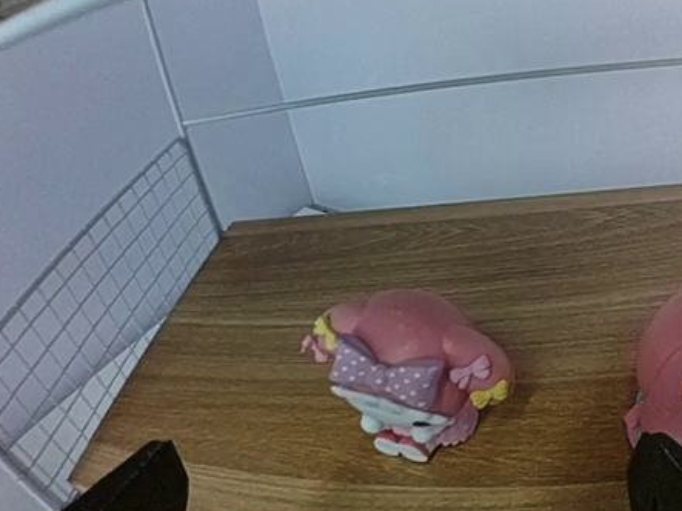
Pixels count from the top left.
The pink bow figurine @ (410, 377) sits 12.7 cm from the camera.
